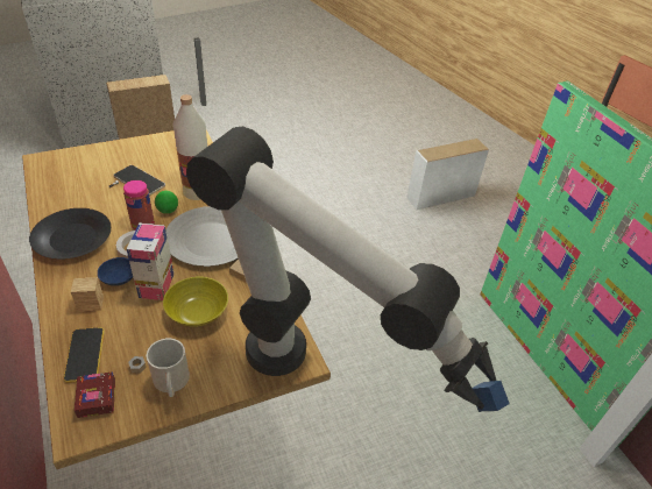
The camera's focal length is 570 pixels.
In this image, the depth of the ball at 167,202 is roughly 1.61m.
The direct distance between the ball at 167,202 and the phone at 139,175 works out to 0.23m.
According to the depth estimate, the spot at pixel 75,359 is 1.26m from the camera.
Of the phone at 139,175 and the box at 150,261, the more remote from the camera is the phone.
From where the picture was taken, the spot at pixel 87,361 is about 1.25m away.
